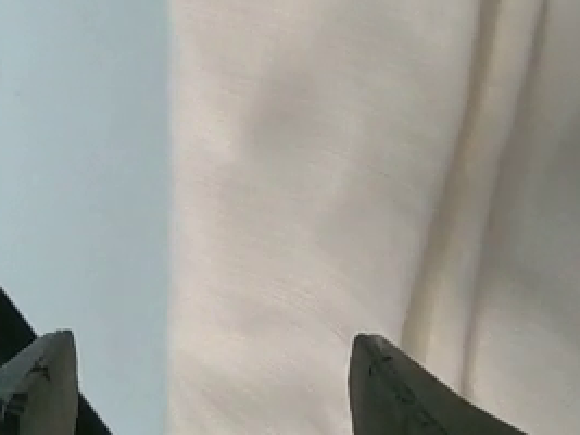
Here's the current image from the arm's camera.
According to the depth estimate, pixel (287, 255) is 0.203 m from the camera.
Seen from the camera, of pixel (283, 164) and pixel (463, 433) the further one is pixel (283, 164).
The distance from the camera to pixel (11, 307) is 0.357 m.
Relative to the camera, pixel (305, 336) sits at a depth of 0.206 m.
